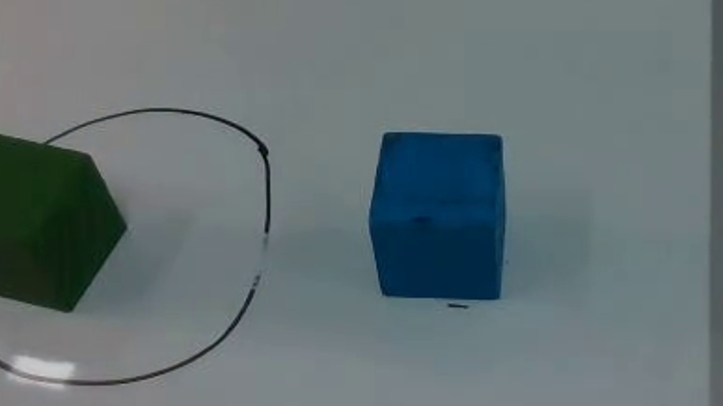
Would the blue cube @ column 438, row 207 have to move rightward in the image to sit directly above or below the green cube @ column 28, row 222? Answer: no
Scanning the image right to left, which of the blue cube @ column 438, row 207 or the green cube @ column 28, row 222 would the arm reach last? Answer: the green cube
